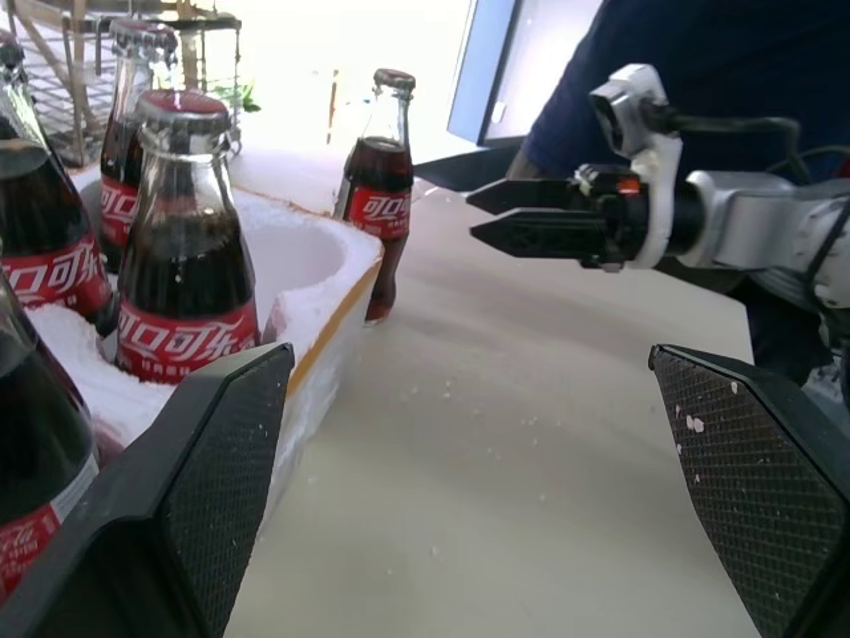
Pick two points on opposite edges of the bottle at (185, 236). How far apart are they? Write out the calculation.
Physical size ≈ 4.1 cm
Endpoints: (129, 235), (245, 238)
Size in pixels = √((245 - 129)² + (238 - 235)²) = 116 px
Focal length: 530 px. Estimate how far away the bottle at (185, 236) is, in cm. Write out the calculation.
Depth = focal length × physical size / size in pixels = 530 × 4.1 / 116 = 18.7 cm
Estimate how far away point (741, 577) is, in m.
0.074
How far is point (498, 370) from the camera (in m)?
0.401
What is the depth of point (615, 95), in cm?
31.3
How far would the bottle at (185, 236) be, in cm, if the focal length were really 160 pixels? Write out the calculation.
Depth = focal length × physical size / size in pixels = 160 × 4.1 / 116 = 5.7 cm
